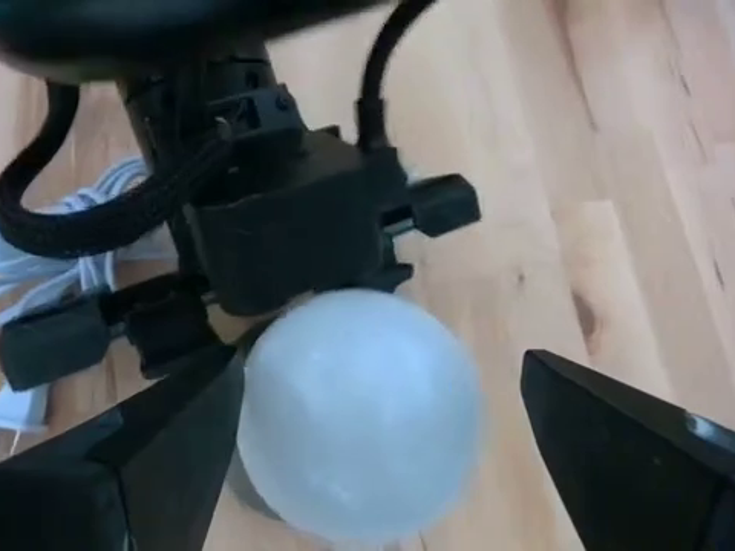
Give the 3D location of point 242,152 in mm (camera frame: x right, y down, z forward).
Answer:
(-36, -36, 140)

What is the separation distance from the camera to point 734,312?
314 millimetres

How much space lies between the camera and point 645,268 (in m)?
0.306

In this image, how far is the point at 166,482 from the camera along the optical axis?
0.066m

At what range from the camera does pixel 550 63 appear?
322mm

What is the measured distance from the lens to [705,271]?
1.033 ft

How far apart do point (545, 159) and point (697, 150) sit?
10.9cm

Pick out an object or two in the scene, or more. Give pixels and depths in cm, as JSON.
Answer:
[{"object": "globe", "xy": [382, 375], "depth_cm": 11.5}]

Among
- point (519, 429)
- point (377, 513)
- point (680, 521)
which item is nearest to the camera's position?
point (680, 521)

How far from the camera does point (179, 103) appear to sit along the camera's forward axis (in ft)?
0.484

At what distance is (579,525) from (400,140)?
239 mm

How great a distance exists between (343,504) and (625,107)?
1.045 ft

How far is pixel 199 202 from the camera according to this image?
0.398 ft

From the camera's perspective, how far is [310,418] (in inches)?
4.37

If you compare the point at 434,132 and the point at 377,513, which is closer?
the point at 377,513

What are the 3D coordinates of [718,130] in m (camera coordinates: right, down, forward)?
(0.232, -0.096, 0.336)

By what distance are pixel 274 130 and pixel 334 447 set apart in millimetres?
93

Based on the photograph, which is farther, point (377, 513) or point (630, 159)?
point (630, 159)
